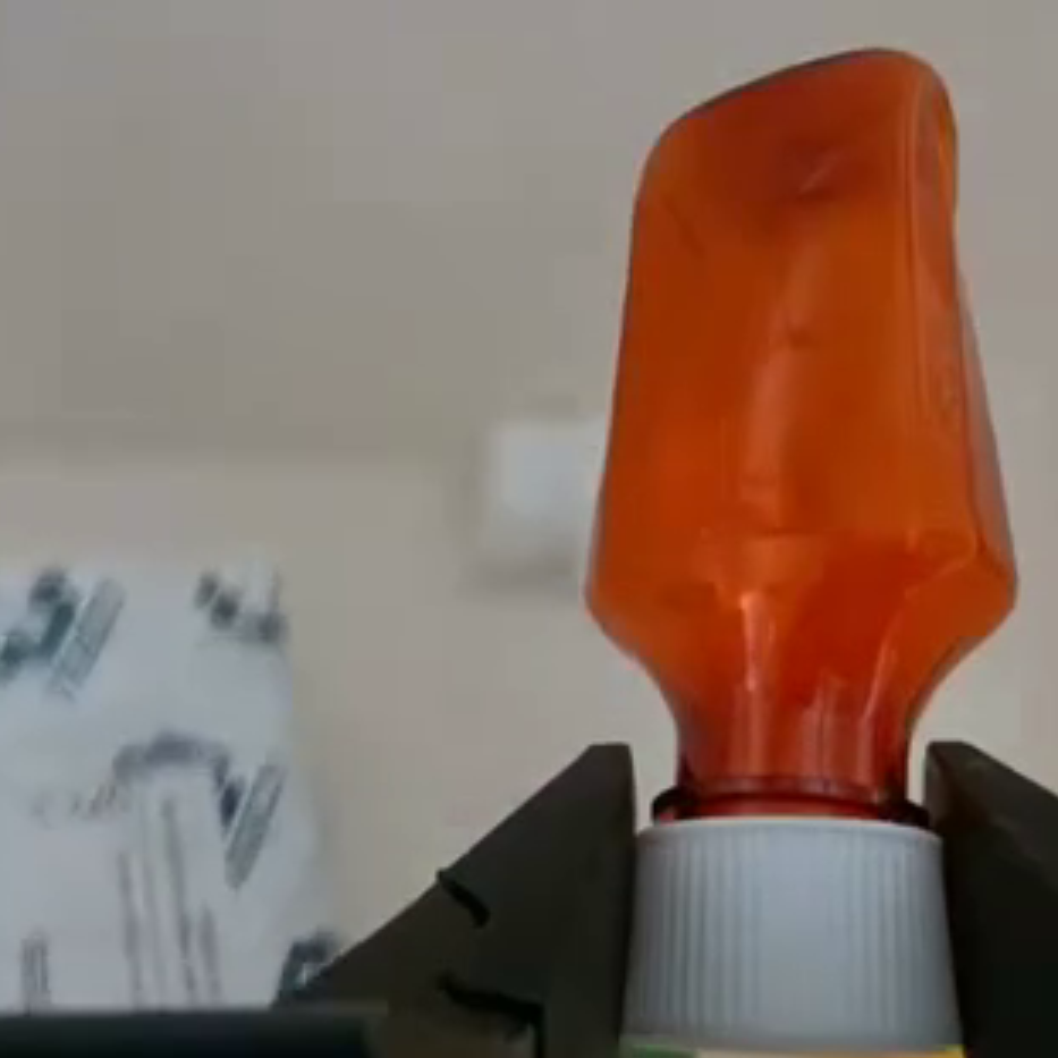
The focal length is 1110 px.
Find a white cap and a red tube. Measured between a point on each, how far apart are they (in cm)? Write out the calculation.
White cap: pixel (787, 930), depth ≈ 8.4 cm
Red tube: pixel (804, 426), depth ≈ 9.7 cm
Gap in the image plane ≈ 4.1 cm
Depth gap = 9.7 − 8.4 = 1.3 cm
Straight-line distance = √(gap in the image plane² + depth gap²) = √(4.1² + 1.3²) = 4.3 cm
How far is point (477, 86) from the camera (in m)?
0.34
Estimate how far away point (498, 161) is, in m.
0.33
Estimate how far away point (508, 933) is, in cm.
6.7
